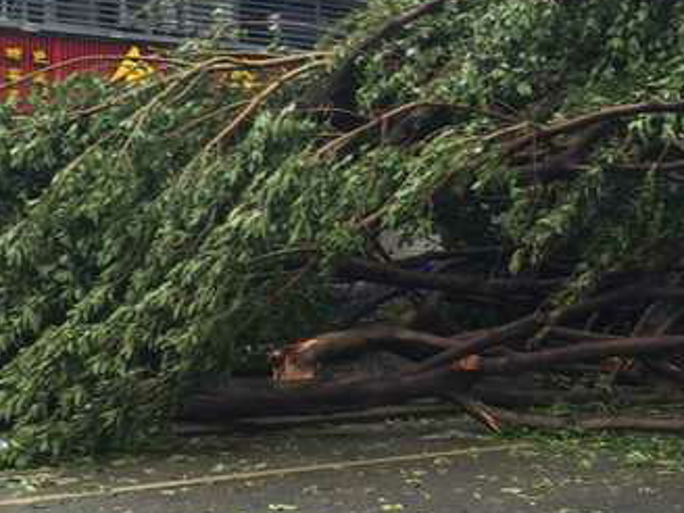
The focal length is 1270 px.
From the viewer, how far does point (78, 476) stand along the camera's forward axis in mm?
7515

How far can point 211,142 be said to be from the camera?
29.0 ft

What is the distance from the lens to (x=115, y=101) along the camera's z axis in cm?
962

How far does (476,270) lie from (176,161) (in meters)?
3.14

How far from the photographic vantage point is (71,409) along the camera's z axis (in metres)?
7.82

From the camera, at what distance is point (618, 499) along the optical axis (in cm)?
644

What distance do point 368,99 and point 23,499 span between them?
4.21m

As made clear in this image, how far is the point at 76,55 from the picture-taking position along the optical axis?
16.9 m

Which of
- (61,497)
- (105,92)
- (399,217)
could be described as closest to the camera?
(61,497)

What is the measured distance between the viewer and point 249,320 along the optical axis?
808 centimetres

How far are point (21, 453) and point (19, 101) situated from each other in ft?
12.8

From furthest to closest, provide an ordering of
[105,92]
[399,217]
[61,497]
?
1. [105,92]
2. [399,217]
3. [61,497]

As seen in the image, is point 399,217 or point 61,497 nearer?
point 61,497

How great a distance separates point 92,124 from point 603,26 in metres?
3.87

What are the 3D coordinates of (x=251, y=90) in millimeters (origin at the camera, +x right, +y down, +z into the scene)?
(-685, -1257, 9624)

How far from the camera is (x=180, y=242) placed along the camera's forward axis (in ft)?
26.6

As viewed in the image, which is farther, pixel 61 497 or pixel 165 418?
pixel 165 418

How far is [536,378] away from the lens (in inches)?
424

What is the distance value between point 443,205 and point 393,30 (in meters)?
1.48

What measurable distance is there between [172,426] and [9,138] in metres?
2.63

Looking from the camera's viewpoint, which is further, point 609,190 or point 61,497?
point 609,190

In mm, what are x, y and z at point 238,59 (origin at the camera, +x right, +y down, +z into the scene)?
(-804, -1540, 9914)

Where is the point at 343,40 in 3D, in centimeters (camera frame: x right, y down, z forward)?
(1, -179, 1049)
